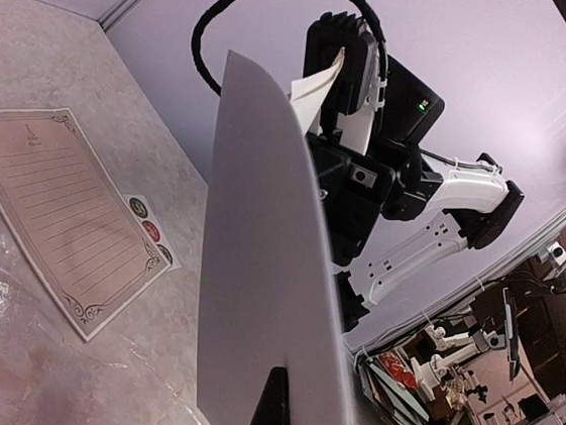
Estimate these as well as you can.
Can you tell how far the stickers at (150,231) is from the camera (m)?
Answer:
0.44 metres
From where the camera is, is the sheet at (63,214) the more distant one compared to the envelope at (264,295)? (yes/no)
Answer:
yes
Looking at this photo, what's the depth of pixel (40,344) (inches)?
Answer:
8 inches
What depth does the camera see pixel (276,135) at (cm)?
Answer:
11 centimetres
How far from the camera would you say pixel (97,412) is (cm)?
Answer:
22 centimetres
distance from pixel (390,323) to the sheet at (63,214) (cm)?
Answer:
75 centimetres
